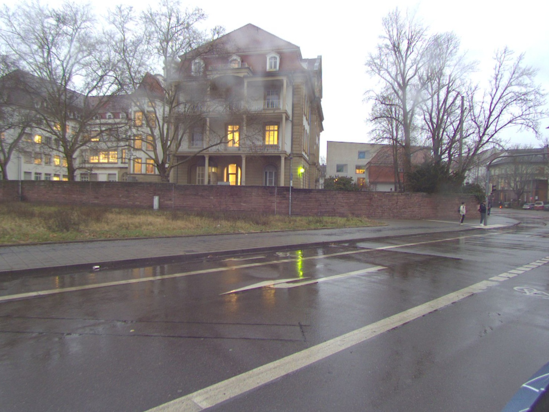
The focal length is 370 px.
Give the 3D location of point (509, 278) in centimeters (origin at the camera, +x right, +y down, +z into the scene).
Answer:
(481, 144, 813)

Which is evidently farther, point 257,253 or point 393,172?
point 393,172

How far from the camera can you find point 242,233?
1465 cm

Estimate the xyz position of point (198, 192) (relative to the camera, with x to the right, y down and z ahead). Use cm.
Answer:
(-663, -109, 3172)

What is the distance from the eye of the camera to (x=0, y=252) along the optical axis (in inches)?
320

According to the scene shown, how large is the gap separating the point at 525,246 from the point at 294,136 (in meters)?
30.6

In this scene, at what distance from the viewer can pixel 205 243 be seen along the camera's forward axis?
11486 mm

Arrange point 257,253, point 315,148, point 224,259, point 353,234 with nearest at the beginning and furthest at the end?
point 224,259 < point 257,253 < point 353,234 < point 315,148

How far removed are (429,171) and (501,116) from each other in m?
7.92

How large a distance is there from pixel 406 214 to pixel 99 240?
91.5ft

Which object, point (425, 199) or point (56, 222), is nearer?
point (56, 222)

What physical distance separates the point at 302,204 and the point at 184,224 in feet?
56.7

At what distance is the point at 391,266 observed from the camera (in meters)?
9.17

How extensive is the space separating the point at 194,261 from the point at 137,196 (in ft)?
85.8

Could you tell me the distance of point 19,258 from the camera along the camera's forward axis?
7751 mm

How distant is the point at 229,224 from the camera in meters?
16.5

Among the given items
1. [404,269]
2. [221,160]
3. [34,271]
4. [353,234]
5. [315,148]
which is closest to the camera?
[34,271]

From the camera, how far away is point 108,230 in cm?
1231

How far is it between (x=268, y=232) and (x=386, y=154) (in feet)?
172

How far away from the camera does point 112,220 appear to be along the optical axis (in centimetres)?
1425

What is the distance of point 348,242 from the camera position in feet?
48.2

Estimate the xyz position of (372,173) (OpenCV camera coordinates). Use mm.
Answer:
(17945, -5825, 70052)

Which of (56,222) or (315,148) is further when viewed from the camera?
(315,148)
